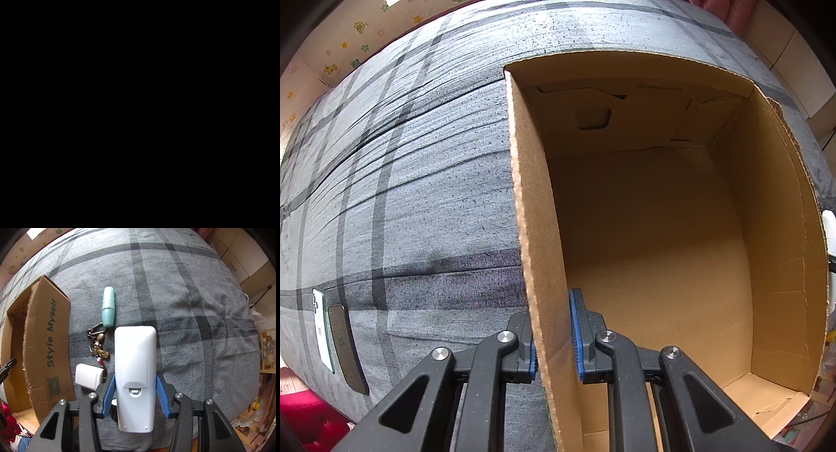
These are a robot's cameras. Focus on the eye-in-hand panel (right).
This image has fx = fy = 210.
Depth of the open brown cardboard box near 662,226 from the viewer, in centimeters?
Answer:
approx. 18.2 cm
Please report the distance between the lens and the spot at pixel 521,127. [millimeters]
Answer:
approx. 97 mm
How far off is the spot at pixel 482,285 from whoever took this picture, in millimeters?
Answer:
approx. 190 mm
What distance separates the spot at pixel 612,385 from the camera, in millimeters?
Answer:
approx. 61 mm
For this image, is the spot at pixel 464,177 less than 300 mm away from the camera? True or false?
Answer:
true
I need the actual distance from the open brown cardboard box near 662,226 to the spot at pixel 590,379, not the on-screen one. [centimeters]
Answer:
approx. 15.8 cm
